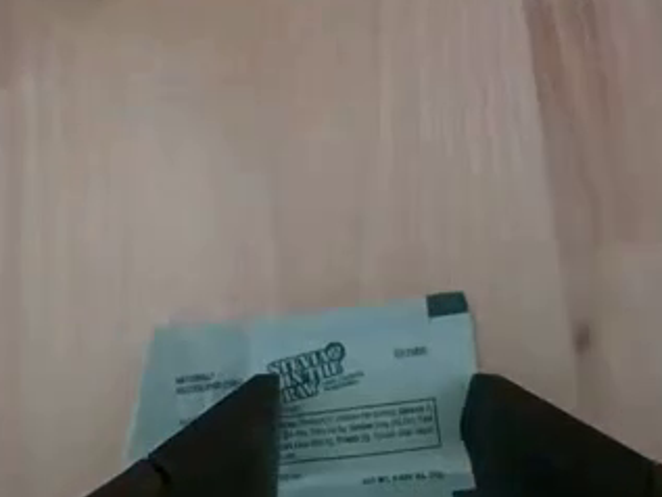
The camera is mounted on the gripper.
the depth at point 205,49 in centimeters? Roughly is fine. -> 12 centimeters.
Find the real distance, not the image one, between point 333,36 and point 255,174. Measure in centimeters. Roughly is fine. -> 3 centimeters.
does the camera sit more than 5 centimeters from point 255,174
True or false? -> True.
